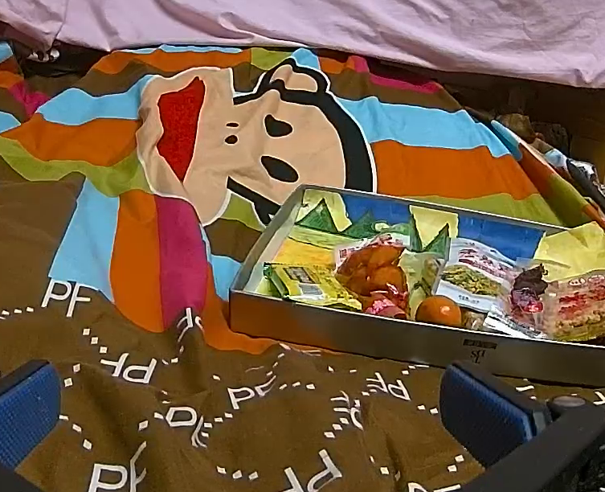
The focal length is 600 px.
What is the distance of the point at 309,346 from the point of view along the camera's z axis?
417 millimetres

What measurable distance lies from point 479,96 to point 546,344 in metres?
0.620

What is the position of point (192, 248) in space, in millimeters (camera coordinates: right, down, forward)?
(-84, 2, 448)

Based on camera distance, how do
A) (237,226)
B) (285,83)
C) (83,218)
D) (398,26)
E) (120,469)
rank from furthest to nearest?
(398,26) > (285,83) > (237,226) > (83,218) > (120,469)

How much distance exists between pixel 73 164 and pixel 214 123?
0.174 metres

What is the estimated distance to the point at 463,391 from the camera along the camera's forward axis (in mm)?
125

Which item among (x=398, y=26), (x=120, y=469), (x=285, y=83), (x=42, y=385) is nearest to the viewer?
(x=42, y=385)

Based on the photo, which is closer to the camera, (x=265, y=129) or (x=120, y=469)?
(x=120, y=469)

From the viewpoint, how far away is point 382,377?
371 mm

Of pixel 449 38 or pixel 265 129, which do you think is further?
pixel 449 38

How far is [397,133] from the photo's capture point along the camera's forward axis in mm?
735

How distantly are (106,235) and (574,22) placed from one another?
2.455 ft

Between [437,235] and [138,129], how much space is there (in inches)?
13.46

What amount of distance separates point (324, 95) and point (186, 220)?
0.347m

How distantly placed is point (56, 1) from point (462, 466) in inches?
33.91

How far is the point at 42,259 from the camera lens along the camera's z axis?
35.7 cm

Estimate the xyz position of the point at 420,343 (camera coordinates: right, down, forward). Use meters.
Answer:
(0.081, 0.067, 0.400)

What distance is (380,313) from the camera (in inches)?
16.22

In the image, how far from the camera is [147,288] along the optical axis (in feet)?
1.362

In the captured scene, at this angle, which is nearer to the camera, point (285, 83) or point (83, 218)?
point (83, 218)

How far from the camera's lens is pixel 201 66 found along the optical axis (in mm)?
774

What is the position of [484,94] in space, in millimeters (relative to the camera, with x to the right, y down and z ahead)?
(297, -240, 907)

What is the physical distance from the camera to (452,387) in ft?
0.426
